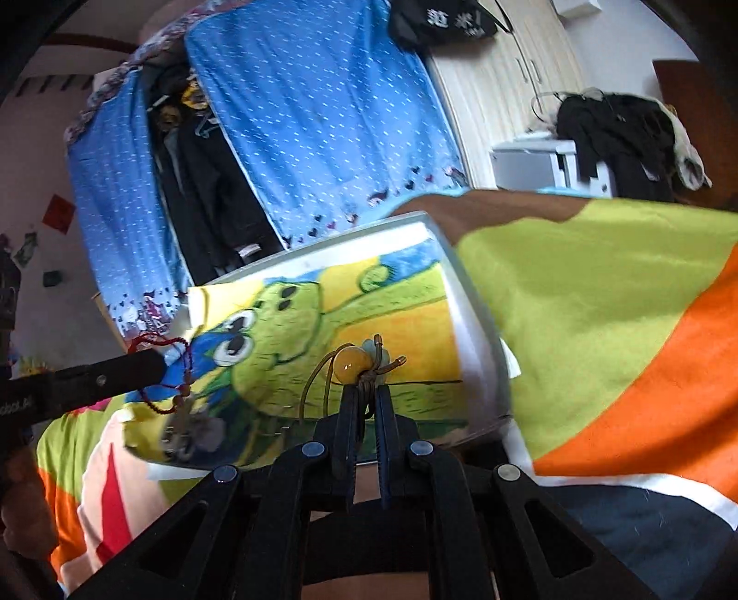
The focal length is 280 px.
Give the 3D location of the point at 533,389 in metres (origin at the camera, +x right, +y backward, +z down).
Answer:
(0.111, -0.158, 0.044)

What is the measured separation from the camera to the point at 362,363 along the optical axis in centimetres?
12.8

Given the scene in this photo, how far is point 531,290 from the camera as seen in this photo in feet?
0.65

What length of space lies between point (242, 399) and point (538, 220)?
0.36 m

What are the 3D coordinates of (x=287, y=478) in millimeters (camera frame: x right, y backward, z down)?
(-20, -64, 41)

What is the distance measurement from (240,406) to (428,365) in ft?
0.55

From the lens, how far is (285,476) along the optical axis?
2.57 inches

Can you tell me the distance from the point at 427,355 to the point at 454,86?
0.94 meters

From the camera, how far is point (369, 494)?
157 millimetres

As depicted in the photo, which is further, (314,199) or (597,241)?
(314,199)

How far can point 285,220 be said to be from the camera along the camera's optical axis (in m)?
0.85

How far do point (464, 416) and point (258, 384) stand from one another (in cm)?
17.7

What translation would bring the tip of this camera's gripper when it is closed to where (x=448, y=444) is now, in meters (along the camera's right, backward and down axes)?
(0.041, -0.001, 0.026)

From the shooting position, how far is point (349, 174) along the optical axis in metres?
0.79

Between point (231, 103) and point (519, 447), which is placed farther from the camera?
point (231, 103)

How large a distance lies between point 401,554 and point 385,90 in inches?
37.37

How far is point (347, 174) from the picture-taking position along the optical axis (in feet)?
2.60

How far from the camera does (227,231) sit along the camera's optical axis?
0.91 m

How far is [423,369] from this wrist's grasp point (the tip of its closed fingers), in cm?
8.4

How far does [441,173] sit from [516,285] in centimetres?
68.5

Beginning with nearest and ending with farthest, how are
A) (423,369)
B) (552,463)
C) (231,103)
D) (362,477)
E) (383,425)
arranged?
(383,425) < (552,463) < (362,477) < (423,369) < (231,103)

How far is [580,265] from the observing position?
0.633 ft

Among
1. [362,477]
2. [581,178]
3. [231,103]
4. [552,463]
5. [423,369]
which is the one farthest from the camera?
[231,103]

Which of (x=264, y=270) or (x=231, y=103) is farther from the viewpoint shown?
(x=231, y=103)

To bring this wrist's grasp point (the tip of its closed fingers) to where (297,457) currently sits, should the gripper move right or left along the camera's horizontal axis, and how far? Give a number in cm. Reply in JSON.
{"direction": "left", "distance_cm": 2.0}

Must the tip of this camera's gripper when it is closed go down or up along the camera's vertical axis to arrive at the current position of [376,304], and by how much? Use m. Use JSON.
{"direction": "up", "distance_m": 0.052}

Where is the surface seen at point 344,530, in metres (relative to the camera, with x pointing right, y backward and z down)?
(-0.013, -0.150, 0.138)
